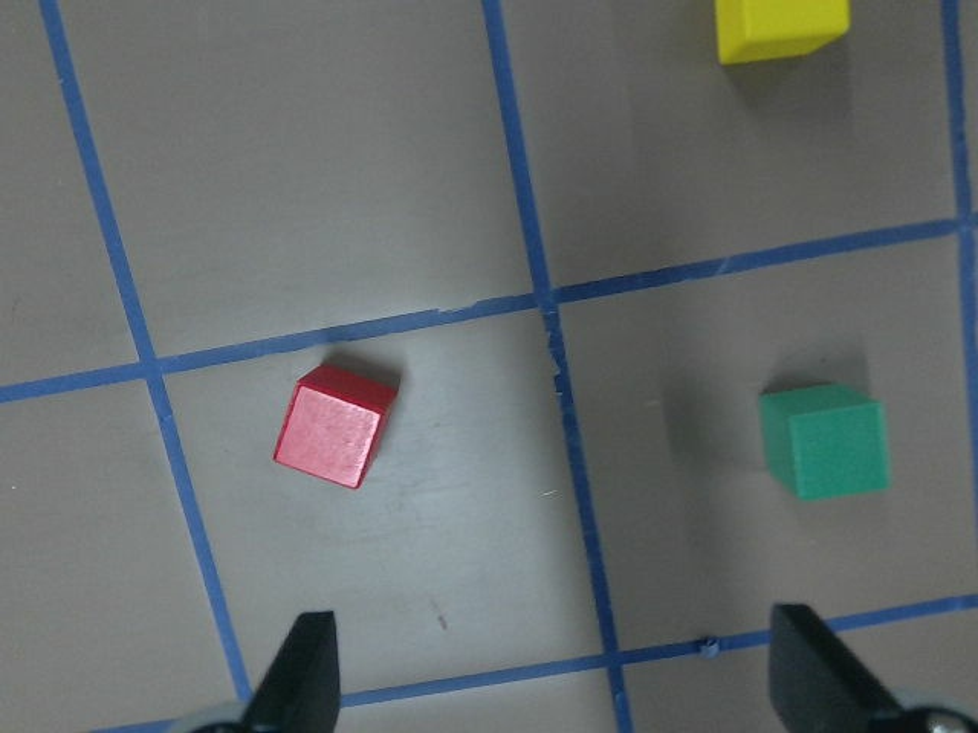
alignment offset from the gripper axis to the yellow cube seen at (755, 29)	11 cm right; 20 cm up
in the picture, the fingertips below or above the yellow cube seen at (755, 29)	below
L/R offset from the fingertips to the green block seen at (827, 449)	16 cm right
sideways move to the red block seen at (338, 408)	10 cm left
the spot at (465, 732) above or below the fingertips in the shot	below
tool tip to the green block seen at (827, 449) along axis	22 cm
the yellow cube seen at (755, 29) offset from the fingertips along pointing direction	20 cm
